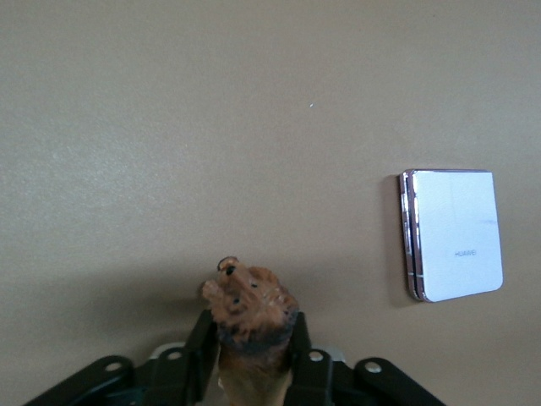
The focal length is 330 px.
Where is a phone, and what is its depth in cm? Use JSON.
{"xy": [450, 215], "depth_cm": 21.8}
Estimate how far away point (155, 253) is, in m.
0.17
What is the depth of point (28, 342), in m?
0.15
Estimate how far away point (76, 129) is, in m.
0.16
